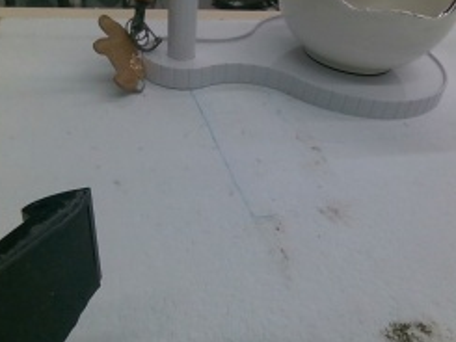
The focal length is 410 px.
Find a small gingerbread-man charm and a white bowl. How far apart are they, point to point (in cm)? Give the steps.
Small gingerbread-man charm: at (114, 47), depth: about 26.8 cm
White bowl: at (371, 12), depth: about 25.6 cm
Offset across the image: about 16.8 cm
Depth offset = 26.8 - 25.6 = 1.2 cm
Straight-line distance = sqrt(offset across the image^2 + depth offset^2) = sqrt(16.8^2 + 1.2^2) = 16.8 cm
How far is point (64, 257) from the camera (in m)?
0.07
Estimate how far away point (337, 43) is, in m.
0.28
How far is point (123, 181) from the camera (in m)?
0.21
